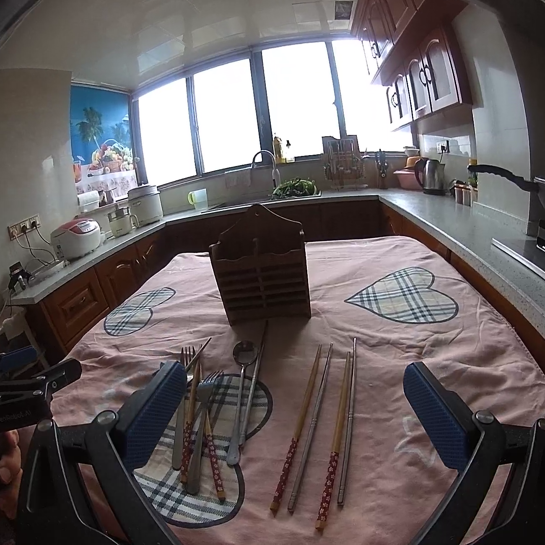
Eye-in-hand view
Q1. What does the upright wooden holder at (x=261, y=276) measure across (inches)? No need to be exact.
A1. 6 in

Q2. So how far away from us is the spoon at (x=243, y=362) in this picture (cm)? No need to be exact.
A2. 34 cm

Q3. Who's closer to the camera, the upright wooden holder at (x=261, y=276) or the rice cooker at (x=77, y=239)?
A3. the upright wooden holder

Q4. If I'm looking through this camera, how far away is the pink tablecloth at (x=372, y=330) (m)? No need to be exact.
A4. 0.37 m

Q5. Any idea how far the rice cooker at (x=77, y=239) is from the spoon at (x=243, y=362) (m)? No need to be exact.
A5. 1.36 m

